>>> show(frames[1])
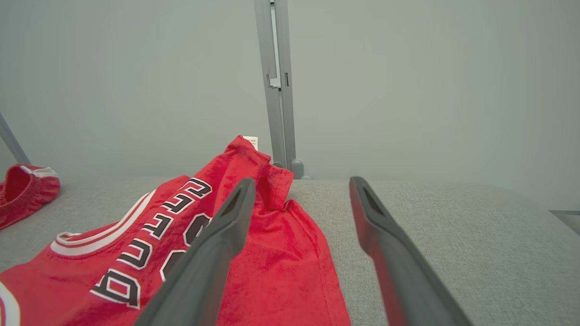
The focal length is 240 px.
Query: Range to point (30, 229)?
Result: 0.333 meters
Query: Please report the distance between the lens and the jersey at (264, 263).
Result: 0.248 meters
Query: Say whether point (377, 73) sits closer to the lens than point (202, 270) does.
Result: no
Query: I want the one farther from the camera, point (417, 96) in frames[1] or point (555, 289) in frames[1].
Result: point (417, 96) in frames[1]
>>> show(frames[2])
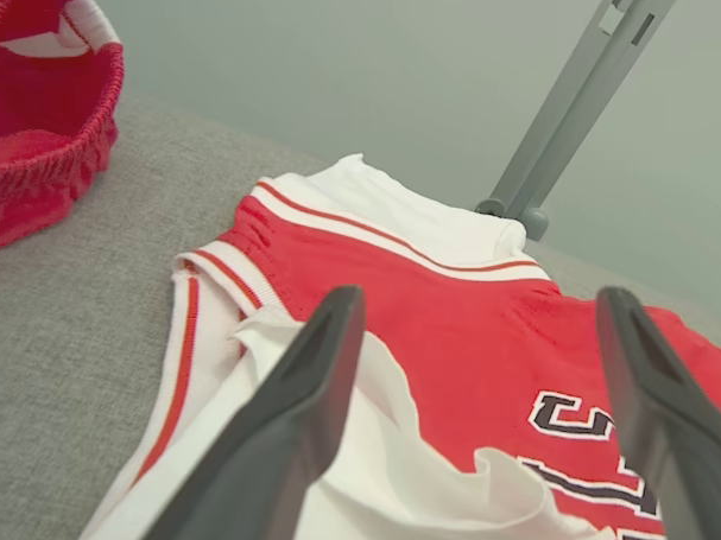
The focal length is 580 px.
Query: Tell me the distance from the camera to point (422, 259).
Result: 0.290 meters
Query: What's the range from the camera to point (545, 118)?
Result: 0.644 meters
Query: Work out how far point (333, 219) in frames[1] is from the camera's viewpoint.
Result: 0.318 meters
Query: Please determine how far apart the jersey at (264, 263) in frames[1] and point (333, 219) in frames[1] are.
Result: 0.115 meters
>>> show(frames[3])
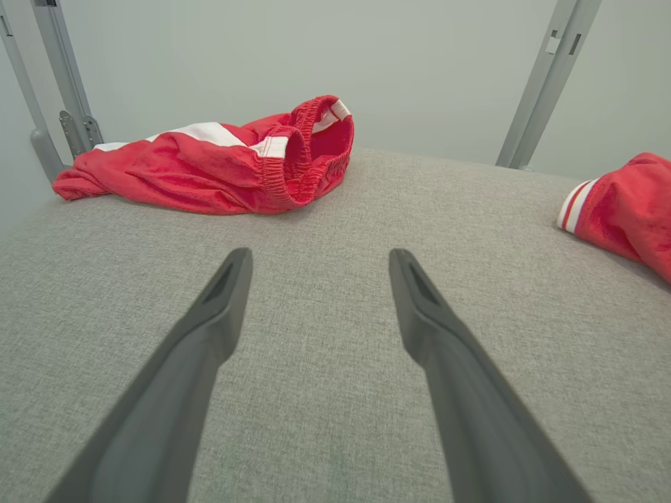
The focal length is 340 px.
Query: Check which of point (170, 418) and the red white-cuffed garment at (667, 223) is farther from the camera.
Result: the red white-cuffed garment at (667, 223)
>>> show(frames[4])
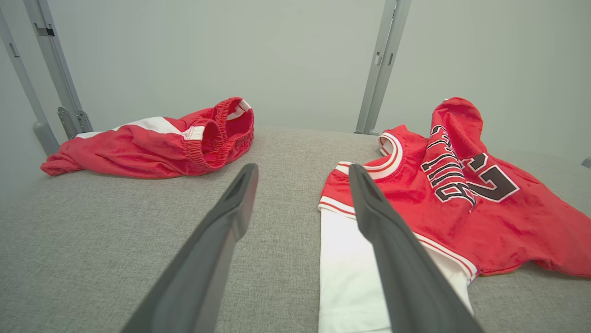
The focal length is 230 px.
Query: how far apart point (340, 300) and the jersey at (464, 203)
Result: 0.180 meters
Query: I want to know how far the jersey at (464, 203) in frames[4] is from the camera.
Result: 0.252 meters
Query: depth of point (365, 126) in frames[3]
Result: 0.731 meters
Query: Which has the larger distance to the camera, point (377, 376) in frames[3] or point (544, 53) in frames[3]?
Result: point (544, 53) in frames[3]
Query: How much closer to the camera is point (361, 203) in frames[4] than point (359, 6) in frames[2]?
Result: 0.504 meters
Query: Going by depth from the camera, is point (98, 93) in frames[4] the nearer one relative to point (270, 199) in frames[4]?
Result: no
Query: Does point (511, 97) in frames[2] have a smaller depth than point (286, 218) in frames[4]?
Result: no
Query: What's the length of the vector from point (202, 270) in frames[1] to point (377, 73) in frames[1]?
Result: 0.647 meters
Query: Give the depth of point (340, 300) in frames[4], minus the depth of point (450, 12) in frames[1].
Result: -0.336 meters
